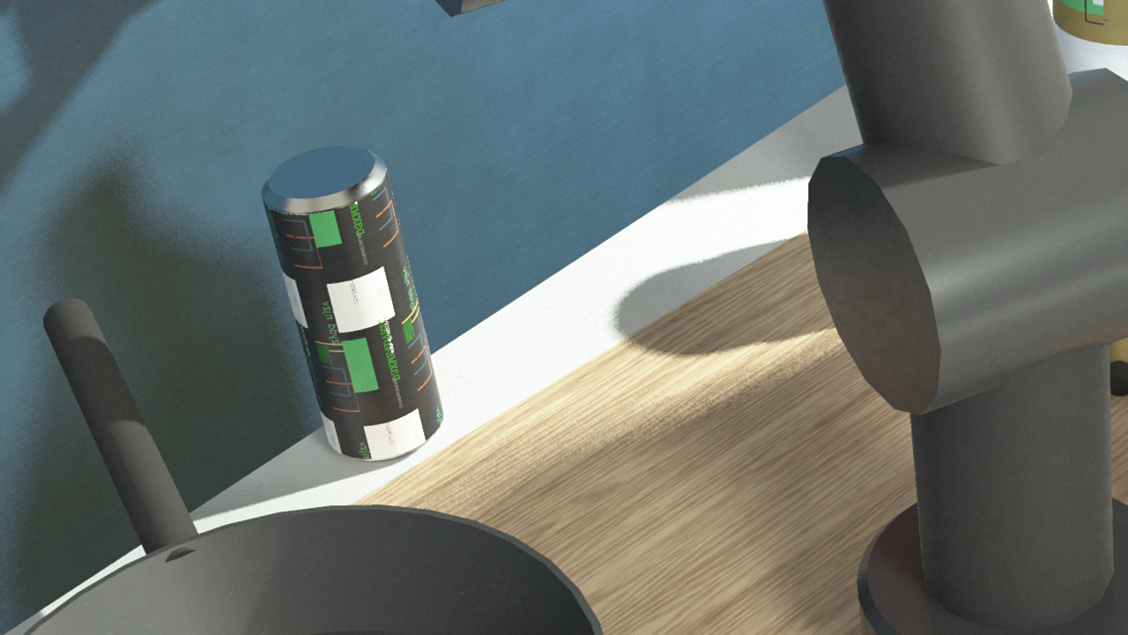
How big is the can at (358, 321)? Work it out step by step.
True span ≈ 14.0 cm
Opposite edges: (316, 149), (393, 460)
Span in pixels = √((393 − 316)² + (460 − 149)²) = 320 px
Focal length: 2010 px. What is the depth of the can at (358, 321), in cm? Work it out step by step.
Depth = focal length × true span ÷ span in pixels = 2010 × 14.0 ÷ 320 = 87.9 cm
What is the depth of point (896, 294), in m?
0.609
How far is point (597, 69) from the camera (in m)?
1.354
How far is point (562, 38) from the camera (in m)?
1.322
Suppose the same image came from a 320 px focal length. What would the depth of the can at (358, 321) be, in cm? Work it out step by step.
Depth = focal length × true span ÷ span in pixels = 320 × 14.0 ÷ 320 = 14.0 cm
